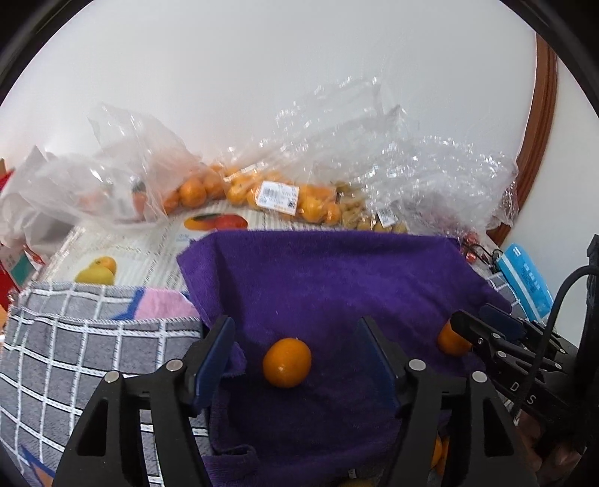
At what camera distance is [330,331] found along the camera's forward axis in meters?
0.189

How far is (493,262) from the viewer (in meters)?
0.339

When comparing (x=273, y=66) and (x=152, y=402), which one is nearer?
(x=152, y=402)

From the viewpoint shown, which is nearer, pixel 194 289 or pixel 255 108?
pixel 194 289

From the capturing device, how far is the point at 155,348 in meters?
0.147

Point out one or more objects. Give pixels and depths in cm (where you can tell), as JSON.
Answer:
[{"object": "larger orange", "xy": [449, 339], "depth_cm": 17.2}, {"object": "purple towel", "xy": [337, 285], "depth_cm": 23.2}, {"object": "grey checked cloth", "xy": [75, 356]}]

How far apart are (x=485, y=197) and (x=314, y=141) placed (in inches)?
10.85

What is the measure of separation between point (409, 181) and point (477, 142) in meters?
0.299

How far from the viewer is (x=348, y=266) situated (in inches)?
10.03

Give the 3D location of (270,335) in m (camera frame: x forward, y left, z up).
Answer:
(0.178, 0.020, -0.060)

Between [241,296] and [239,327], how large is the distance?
3.0 centimetres

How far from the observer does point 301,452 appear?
0.367ft

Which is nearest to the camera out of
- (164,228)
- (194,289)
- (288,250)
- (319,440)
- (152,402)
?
(152,402)

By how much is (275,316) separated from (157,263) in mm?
139

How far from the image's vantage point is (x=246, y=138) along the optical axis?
301mm

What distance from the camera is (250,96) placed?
284 millimetres

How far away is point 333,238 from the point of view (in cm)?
24.7

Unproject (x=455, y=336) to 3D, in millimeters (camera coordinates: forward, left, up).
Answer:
(168, -147, -70)
